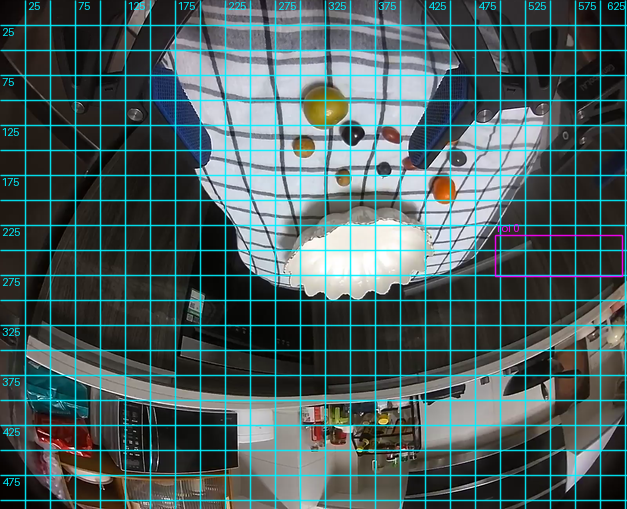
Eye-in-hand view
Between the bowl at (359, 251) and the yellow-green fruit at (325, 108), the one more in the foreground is the yellow-green fruit.
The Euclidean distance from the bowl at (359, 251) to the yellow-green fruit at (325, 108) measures 34.6 cm.
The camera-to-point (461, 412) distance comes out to 85.6 cm.
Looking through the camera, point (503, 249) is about 71.7 cm away.
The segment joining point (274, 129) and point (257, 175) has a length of 7.9 cm.
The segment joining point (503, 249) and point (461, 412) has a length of 91.1 cm.
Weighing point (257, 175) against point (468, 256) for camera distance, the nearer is point (257, 175).
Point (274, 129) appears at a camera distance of 27.6 cm.
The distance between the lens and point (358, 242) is 48.3 cm.
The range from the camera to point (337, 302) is 103.2 cm.
